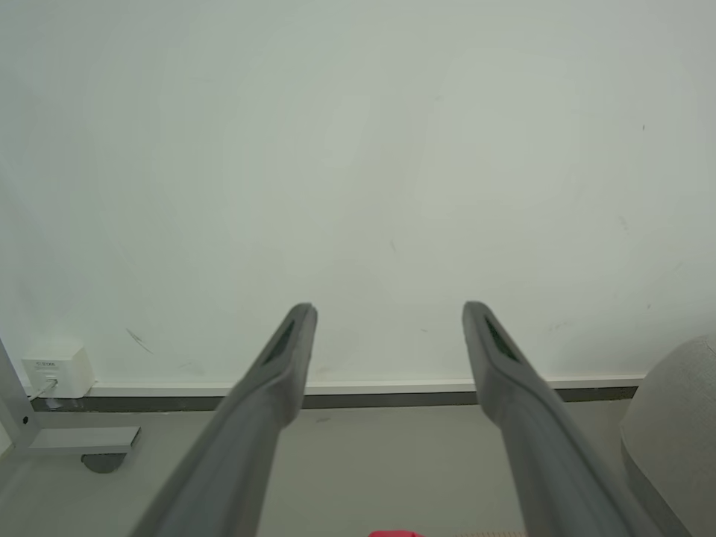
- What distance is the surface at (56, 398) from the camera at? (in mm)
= 703
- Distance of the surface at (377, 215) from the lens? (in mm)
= 630
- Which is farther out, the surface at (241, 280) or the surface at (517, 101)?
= surface at (241, 280)
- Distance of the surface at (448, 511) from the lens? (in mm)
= 589
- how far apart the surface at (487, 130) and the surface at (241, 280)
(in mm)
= 490
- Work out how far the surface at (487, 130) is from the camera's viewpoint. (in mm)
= 582
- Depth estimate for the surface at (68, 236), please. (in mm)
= 625
